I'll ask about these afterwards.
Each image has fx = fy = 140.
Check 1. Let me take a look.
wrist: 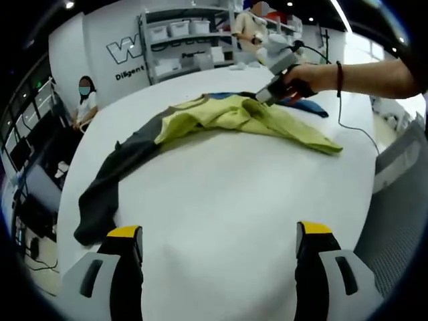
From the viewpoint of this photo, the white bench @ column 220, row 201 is 17.1 cm away.
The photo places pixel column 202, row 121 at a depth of 27.7 cm.
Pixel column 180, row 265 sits 11.5 cm from the camera.
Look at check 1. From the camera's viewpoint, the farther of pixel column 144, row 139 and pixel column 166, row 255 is pixel column 144, row 139.
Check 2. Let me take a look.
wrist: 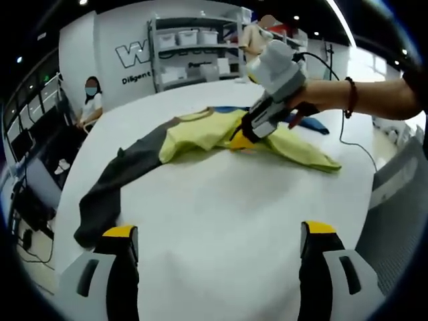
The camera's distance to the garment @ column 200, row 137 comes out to 26.4 cm.
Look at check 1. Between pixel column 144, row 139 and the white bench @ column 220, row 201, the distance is 22.5 cm.
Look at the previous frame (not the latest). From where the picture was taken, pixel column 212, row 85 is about 56.7 cm away.
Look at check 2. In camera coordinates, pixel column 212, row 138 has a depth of 26.9 cm.
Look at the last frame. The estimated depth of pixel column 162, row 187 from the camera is 21.5 cm.
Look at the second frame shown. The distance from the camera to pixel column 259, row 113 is 24.7 cm.
